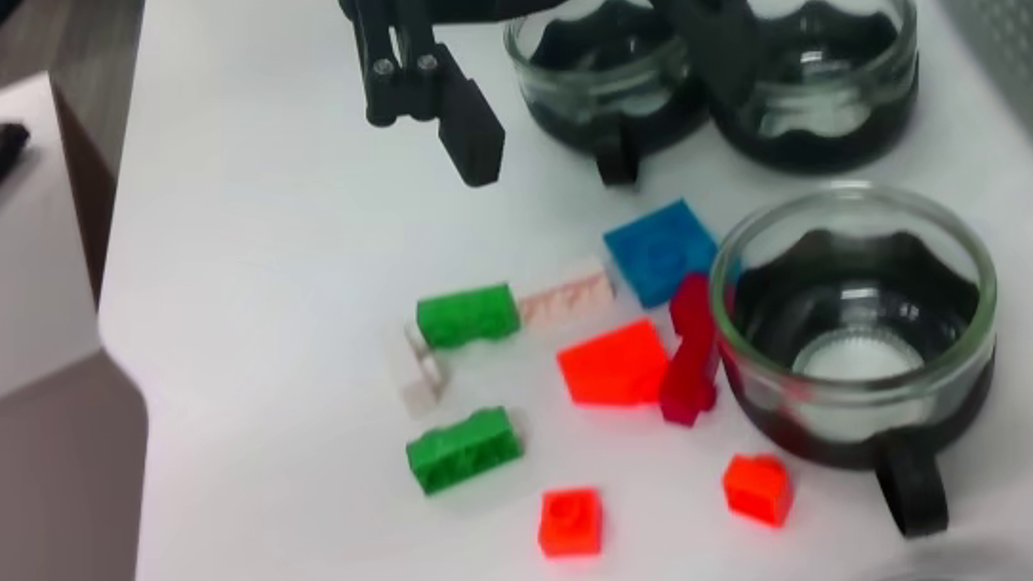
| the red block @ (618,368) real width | 0.02 m |
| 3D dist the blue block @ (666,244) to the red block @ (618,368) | 0.05 m |
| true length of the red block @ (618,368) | 0.03 m |
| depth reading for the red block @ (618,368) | 0.35 m |
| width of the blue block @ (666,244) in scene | 0.03 m |
